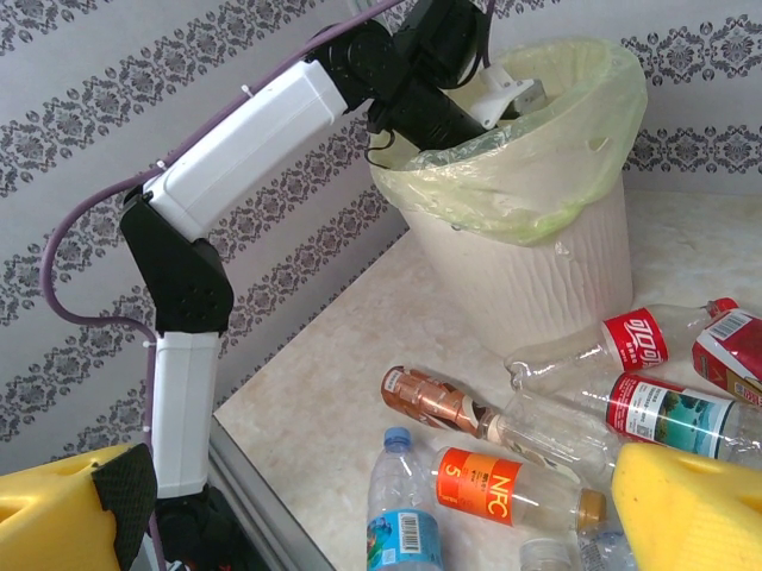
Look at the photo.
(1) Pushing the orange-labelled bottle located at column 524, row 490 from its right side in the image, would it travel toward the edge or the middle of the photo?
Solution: The middle.
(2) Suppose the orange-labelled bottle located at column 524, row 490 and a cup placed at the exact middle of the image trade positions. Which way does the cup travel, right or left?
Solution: Right.
